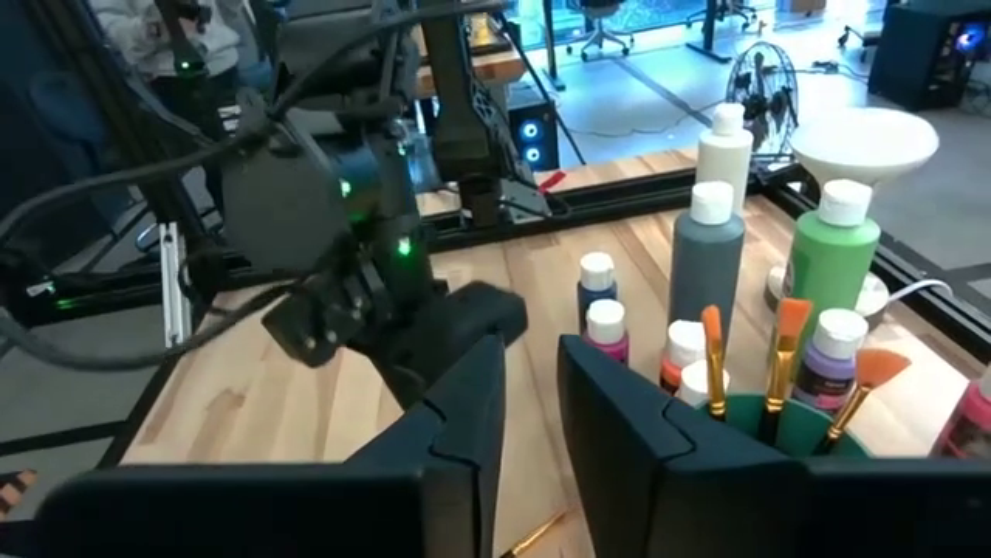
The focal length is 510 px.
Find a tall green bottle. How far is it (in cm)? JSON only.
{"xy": [833, 245], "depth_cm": 33.3}
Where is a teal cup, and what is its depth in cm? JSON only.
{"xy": [802, 425], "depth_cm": 25.2}
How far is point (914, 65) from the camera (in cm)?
263.6
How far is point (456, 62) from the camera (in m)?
0.524
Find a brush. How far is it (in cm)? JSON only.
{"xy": [883, 363], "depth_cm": 22.2}
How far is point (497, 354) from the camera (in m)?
0.095
